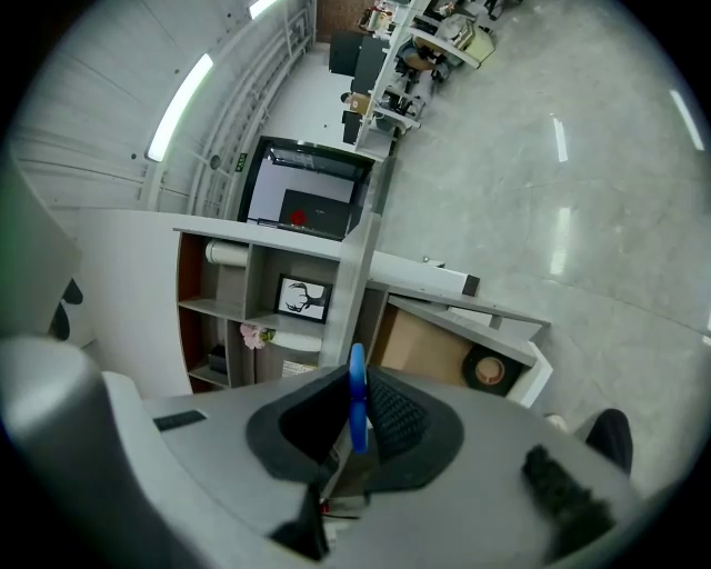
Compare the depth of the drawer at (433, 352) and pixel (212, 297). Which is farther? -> pixel (212, 297)
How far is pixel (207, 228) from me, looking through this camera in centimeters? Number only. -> 50.2
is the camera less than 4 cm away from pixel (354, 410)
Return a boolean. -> False
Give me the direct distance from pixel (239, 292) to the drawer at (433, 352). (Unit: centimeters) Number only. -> 67.6
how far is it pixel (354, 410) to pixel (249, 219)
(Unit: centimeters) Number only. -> 436.0
